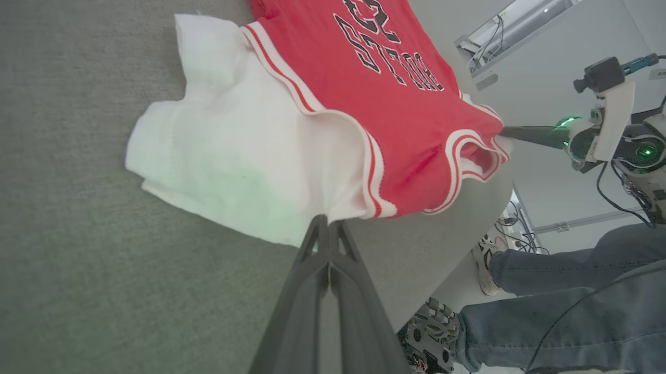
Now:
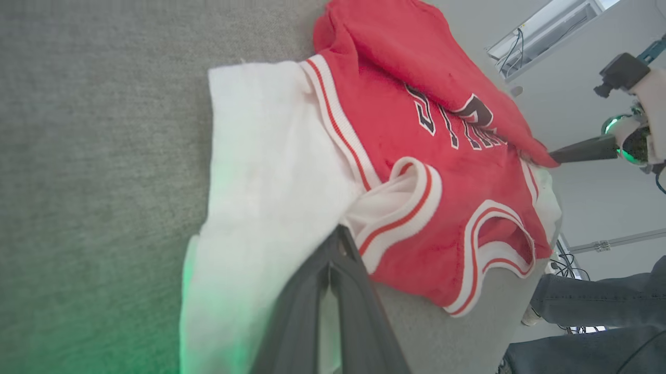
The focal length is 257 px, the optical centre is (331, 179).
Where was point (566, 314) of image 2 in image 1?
[520, 283]
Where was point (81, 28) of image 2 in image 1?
[106, 18]
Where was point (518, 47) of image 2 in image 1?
[499, 35]
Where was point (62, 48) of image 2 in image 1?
[95, 33]
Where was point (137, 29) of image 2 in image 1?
[145, 19]
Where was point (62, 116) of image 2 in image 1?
[100, 79]
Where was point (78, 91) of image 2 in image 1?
[109, 63]
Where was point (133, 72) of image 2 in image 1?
[144, 51]
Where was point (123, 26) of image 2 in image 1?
[135, 17]
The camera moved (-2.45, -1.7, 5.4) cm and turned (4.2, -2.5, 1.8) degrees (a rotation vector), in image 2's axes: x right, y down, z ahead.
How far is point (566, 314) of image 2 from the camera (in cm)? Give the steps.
Same point in image 1: (520, 283)
Lens distortion: too large to triangulate
Depth ≈ 78.0 cm
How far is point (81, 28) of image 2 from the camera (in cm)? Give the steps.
Same point in image 1: (106, 18)
Lens distortion: too large to triangulate
Depth ≈ 9.6 cm
